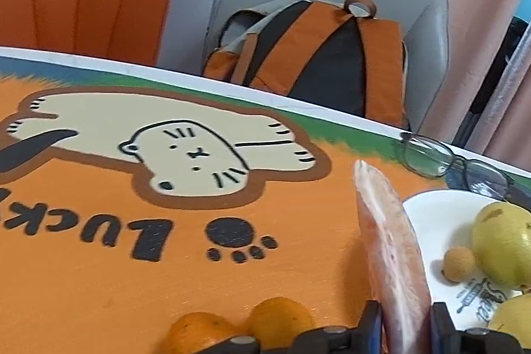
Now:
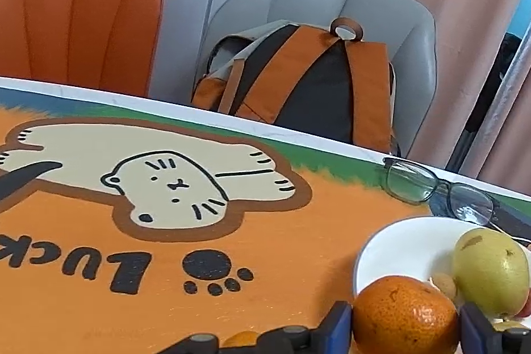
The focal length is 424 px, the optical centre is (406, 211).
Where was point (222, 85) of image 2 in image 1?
[234, 58]
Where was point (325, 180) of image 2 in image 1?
[343, 152]
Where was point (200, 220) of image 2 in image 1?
[221, 189]
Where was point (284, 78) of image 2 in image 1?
[297, 53]
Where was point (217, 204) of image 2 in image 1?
[238, 173]
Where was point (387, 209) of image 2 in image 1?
[405, 183]
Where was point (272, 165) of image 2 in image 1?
[292, 136]
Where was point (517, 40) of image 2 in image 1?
[524, 24]
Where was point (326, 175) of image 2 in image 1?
[344, 148]
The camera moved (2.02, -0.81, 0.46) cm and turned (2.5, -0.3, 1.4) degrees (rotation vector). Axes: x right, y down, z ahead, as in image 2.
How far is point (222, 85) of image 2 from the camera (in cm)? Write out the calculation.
Match in image 1: (234, 58)
Lens distortion: too large to triangulate
Estimated depth: about 64.8 cm
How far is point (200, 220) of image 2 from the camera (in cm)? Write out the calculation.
Match in image 1: (221, 189)
Lens distortion: too large to triangulate
Estimated depth: about 31.6 cm
